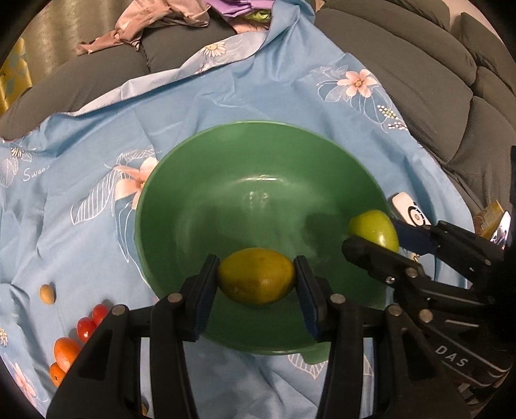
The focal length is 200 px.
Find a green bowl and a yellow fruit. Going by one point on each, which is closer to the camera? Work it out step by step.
Green bowl: pixel (253, 184), depth ~ 23.0 cm
Yellow fruit: pixel (255, 275), depth ~ 9.9 cm
Comparison: 9.9 < 23.0
Closer: yellow fruit
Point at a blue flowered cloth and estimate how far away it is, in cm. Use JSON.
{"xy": [260, 83], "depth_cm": 43.7}
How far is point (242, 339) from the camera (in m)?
0.102
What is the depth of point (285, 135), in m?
0.202
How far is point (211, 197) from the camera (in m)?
0.212
